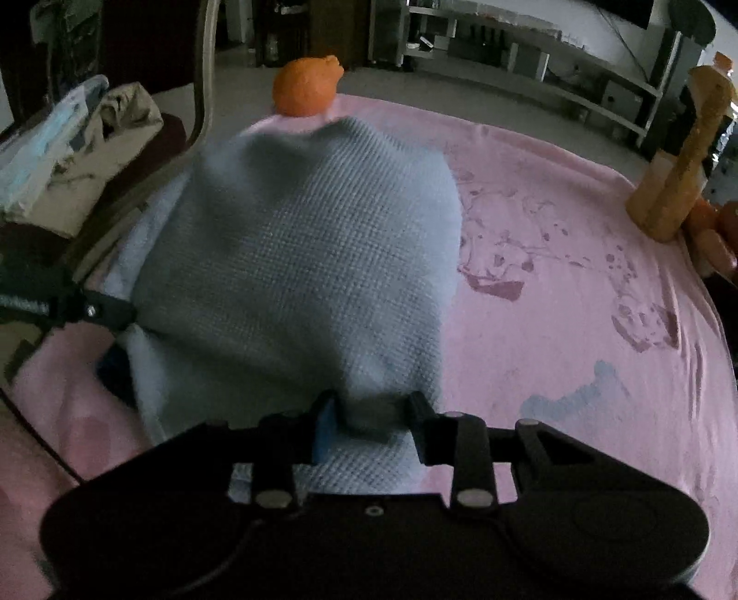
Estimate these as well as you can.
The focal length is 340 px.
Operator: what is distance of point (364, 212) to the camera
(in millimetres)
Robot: About 158 mm.
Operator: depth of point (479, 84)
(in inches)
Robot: About 69.4 in.
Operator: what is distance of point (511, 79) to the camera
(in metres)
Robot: About 1.588 m.
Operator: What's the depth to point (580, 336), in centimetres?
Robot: About 25.5 cm.
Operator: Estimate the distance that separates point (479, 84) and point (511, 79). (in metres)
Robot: About 0.241 m.
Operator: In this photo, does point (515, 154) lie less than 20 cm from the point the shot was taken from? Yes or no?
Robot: No.
